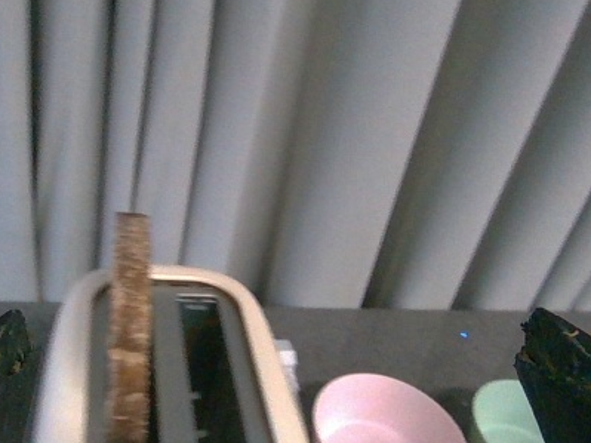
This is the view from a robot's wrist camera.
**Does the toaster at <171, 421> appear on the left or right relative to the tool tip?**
left

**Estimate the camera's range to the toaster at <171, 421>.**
about 289 mm

